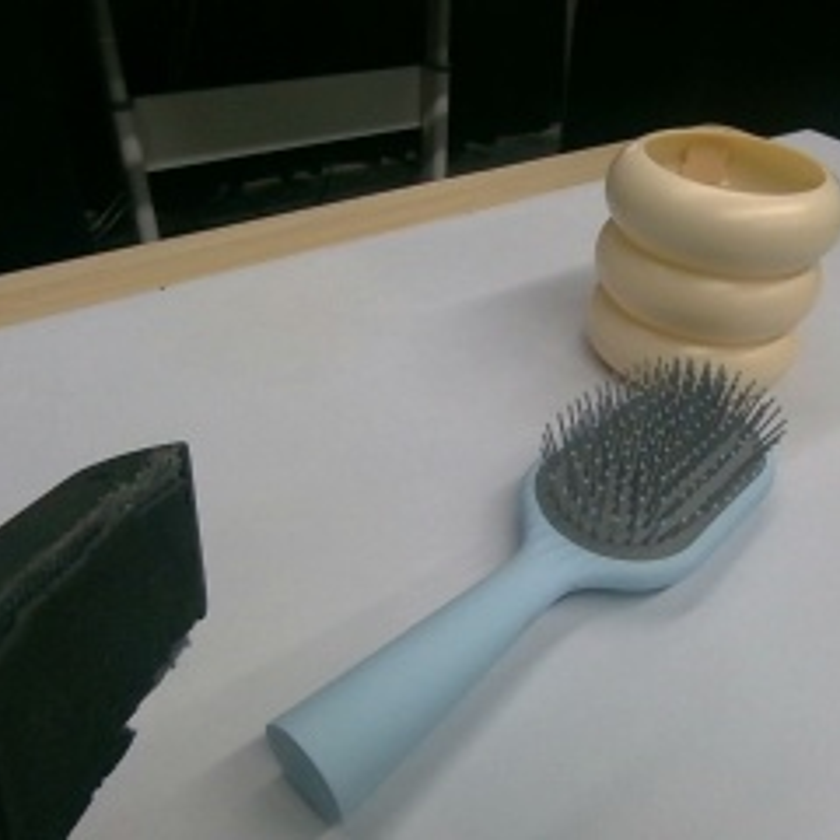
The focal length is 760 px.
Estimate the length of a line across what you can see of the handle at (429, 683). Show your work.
True span ≈ 9.9 cm
Edge pixels: (293, 779), (572, 585)
Apparent span = sqrt((572 - 293)^2 + (779 - 585)^2) = 340 px
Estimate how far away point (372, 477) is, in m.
0.300
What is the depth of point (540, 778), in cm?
21.2
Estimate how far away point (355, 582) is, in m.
0.259
